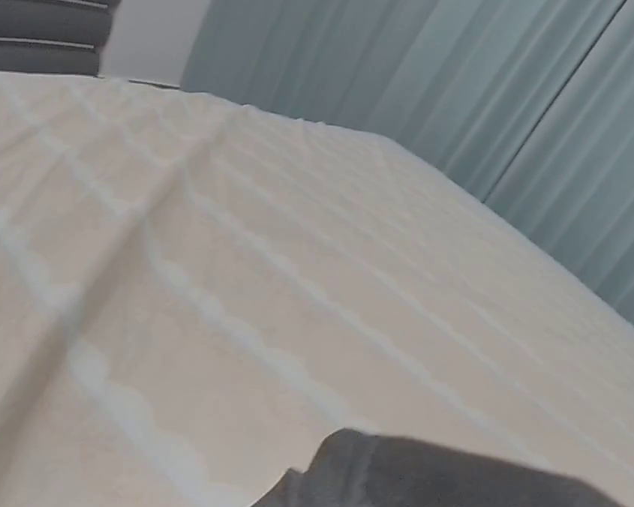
Input: point [284, 88] further than 110 centimeters from cam
Output: yes
Input: Point [211, 197] and point [74, 250]: which is further from the camera?
Output: point [211, 197]
Input: How far away from the viewer does point [557, 328] sit, in cm?
Output: approximately 44.1 centimeters
Input: Depth to point [515, 68], please. (in cm)
Output: approximately 115.8 centimeters
Input: Which is the more distant of point [244, 9] and point [101, 476]?
Output: point [244, 9]
Input: What's the length of the vector from point [211, 197] to point [515, 68], in cm?
Output: approximately 125.7 centimeters
